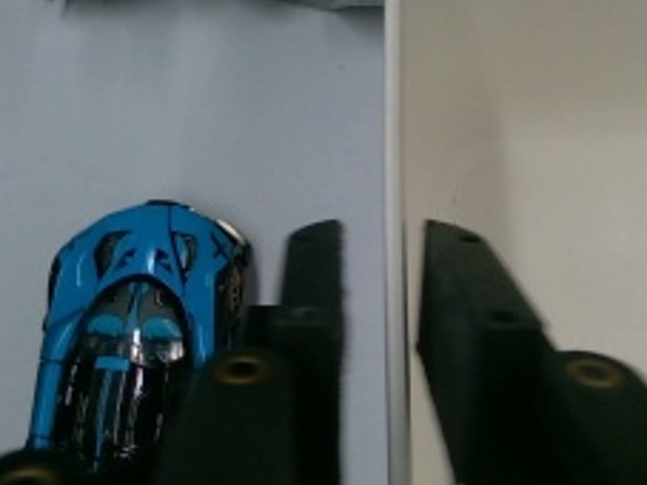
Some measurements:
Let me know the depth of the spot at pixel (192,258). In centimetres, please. 22.2
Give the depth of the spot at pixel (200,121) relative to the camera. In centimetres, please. 26.0
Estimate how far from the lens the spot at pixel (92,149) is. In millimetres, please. 261
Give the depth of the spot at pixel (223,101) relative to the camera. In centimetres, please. 26.2
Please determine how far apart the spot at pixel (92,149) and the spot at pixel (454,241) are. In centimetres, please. 20.4
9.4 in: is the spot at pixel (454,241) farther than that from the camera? No.
